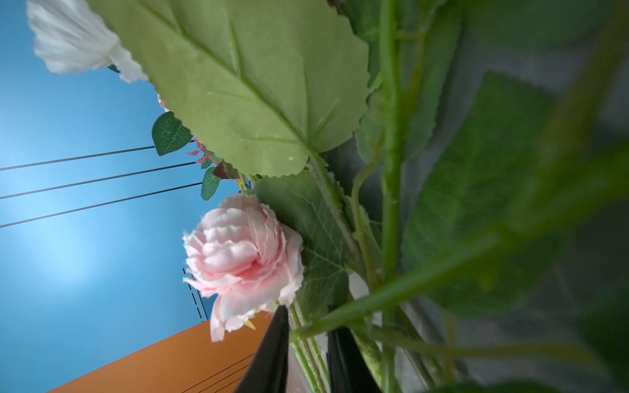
Tell me whether the long green flower stem at (x=376, y=333) is left or right of the end effector.
Answer:
Easy: right.
Work out whether, in its camera frame, the gripper shifts up or down to point straight at the pink blossom at (x=243, y=250).
Answer:
Up, in the image.
how far till the fingertips are even with the pink blossom at (x=243, y=250)
Answer:
About 1.7 cm along the axis.
